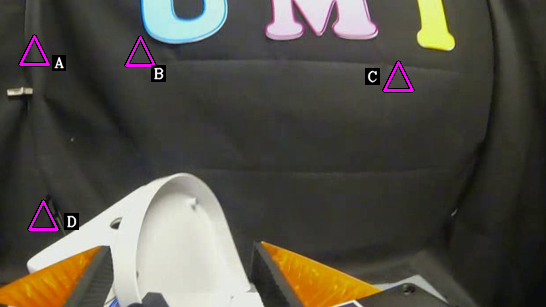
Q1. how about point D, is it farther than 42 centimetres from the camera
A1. yep

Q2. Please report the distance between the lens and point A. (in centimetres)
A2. 75.7 centimetres

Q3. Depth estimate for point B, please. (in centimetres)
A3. 79.8 centimetres

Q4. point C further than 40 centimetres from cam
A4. yep

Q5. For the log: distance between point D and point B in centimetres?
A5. 86.8 centimetres

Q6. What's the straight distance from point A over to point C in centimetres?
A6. 130.0 centimetres

